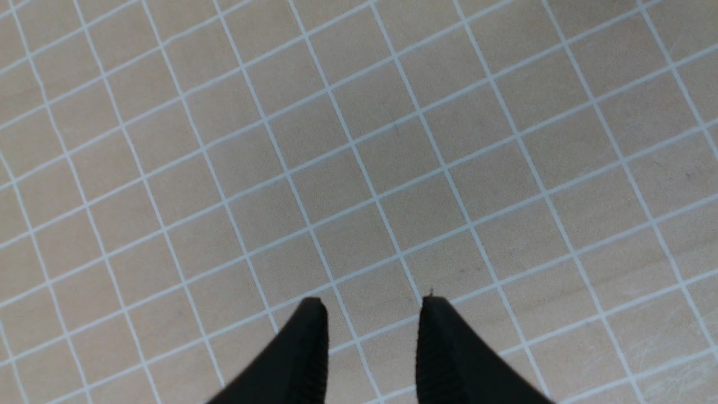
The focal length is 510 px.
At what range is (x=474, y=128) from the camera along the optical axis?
0.316m

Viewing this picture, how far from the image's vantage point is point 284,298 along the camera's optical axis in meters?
0.333

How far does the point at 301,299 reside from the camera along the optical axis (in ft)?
1.087

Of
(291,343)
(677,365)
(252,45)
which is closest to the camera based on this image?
(291,343)

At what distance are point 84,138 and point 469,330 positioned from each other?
34.7 cm

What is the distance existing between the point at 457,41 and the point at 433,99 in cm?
3.8

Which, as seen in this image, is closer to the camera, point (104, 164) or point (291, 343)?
point (291, 343)

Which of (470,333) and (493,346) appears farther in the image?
(493,346)

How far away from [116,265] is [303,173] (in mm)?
148

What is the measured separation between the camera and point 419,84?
32.2cm

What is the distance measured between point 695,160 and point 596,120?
5.9 centimetres

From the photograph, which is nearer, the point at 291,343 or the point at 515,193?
the point at 291,343

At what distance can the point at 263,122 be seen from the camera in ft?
1.112

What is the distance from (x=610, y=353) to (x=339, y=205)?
0.185m

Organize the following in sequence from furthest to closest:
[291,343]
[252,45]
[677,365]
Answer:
[252,45], [677,365], [291,343]

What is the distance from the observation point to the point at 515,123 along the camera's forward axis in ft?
1.023

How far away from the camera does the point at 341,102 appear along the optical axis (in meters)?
0.330

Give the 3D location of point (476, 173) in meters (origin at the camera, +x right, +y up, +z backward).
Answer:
(0.072, 0.022, -0.315)

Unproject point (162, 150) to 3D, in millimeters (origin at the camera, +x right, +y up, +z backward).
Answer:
(-137, 40, -351)

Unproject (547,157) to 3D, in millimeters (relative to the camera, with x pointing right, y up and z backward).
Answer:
(113, 31, -308)

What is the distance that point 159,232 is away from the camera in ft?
1.147

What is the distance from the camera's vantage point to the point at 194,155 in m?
0.347

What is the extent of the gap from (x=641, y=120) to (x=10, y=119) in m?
0.428
